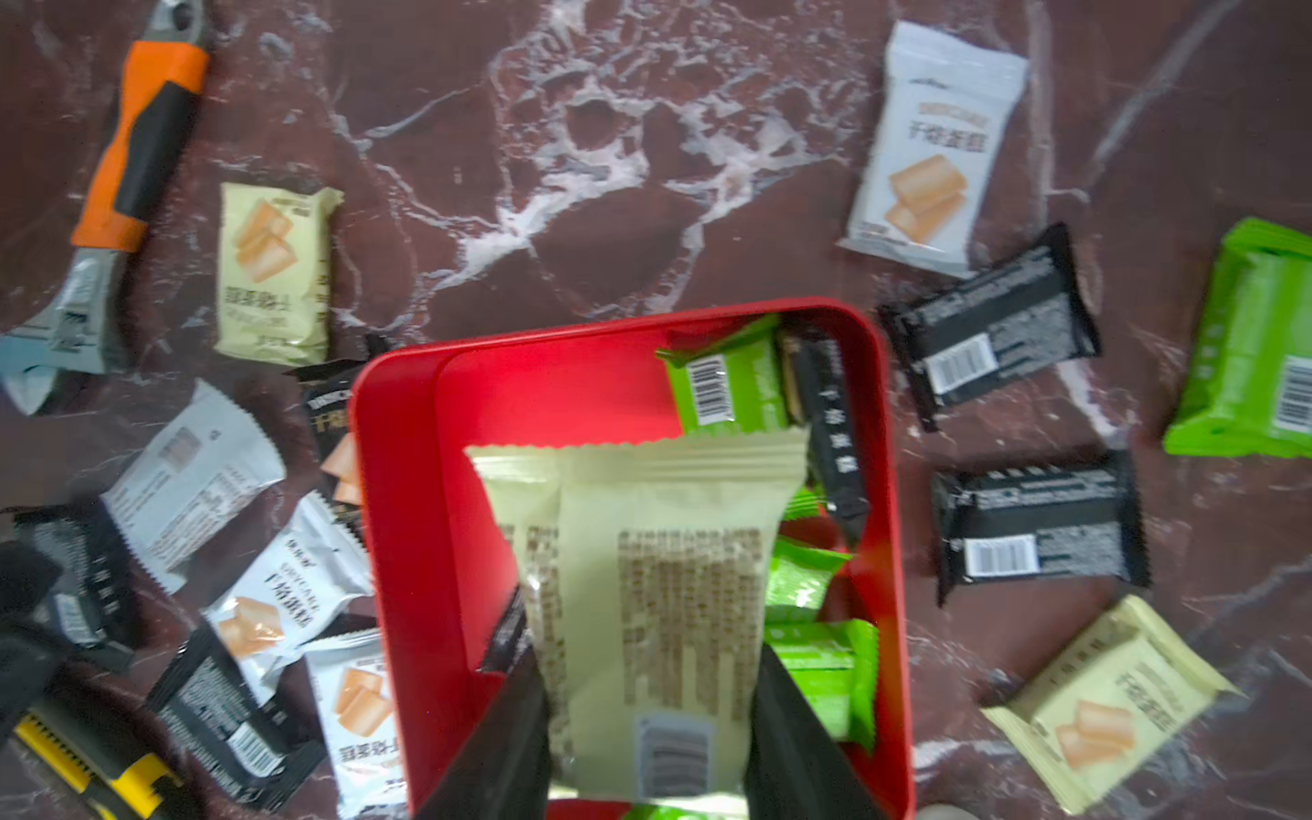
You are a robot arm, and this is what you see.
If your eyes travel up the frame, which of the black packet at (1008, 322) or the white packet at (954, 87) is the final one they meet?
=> the white packet
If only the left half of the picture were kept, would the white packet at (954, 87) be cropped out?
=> yes
